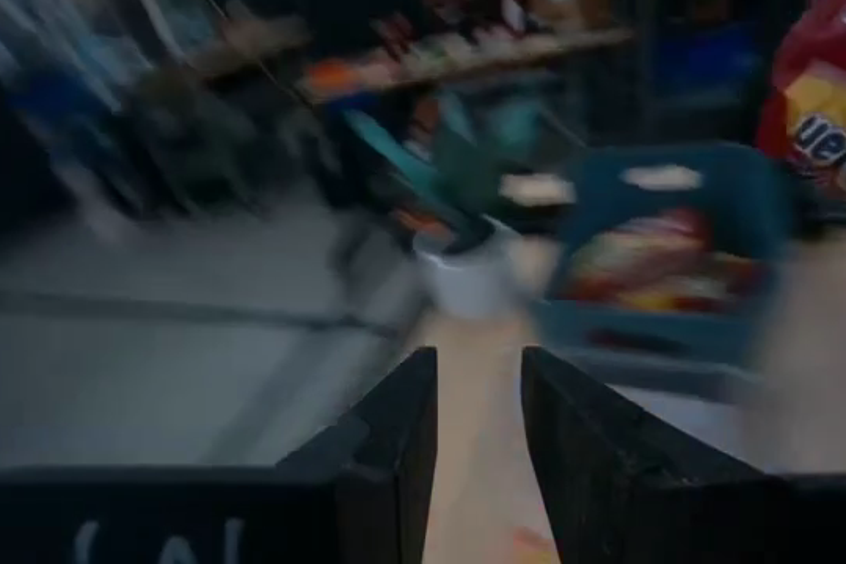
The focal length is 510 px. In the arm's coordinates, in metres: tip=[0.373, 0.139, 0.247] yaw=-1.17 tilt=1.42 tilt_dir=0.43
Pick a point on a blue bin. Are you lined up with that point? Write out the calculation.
Blue bin: at (740, 197)
Spot straight below the gripper: below the image
Offset right in the image ≈ 0.237 m
Offset up in the image ≈ 0.352 m
Image right, in the arm's axes = (cos(yaw), sin(yaw)) = (cos(-1.17), sin(-1.17)) = (0.390, -0.921)
Image up, in the arm's axes = (-sin(yaw), cos(yaw)) = (0.921, 0.390)
Move = offset right × image right + offset up × image up = 0.237 × (0.390, -0.921) + 0.352 × (0.921, 0.390) = (0.417, -0.081) m
New position = tip + move = (0.373, 0.139) + (0.417, -0.081) = (0.790, 0.058) m
Length of the move = √(0.417² + (-0.081)²) = 0.425 m
Lined up (within 0.02 m)? 0.425 ≥ 0.02, so no
